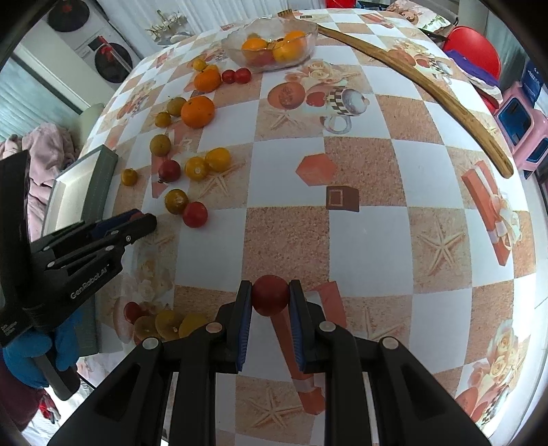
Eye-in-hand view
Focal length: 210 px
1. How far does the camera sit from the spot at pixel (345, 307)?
Looks like 13.2cm.
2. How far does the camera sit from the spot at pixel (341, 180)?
Looks like 15.5cm.
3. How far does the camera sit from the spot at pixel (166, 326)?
Looks like 13.8cm.
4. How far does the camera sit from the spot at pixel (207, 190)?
Looks like 18.4cm.
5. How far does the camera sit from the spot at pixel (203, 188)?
Looks like 18.6cm.
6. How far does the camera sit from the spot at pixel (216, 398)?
Looks like 13.3cm.
